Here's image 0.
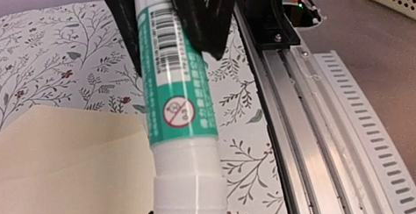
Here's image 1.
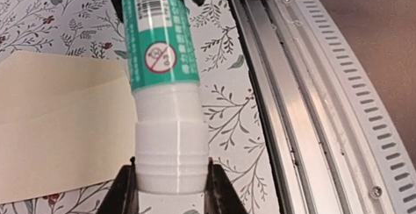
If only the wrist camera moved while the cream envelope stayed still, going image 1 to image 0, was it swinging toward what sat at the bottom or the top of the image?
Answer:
the top
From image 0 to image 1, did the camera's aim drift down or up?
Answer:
down
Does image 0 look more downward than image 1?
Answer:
no
